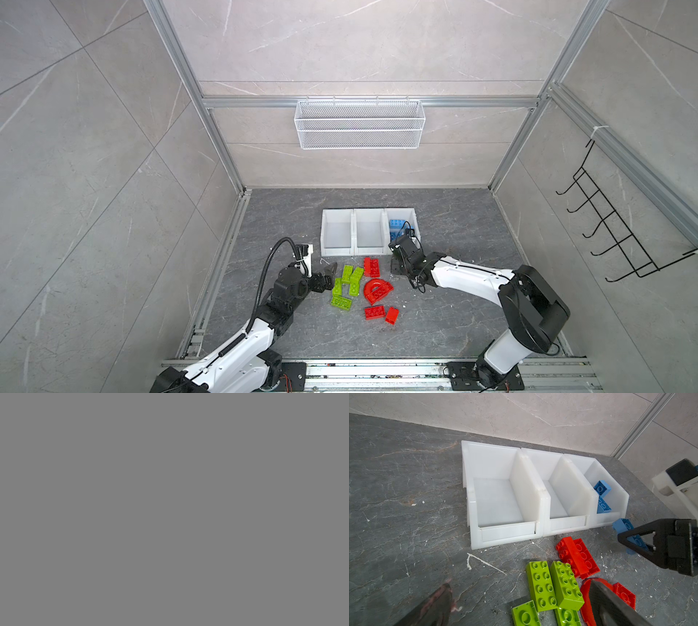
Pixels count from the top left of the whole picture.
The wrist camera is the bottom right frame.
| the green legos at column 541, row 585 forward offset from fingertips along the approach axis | 8.0 centimetres |
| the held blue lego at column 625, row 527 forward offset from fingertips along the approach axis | 16.6 centimetres |
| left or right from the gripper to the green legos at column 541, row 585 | Right |
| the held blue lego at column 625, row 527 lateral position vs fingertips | 19.9 centimetres to the right |
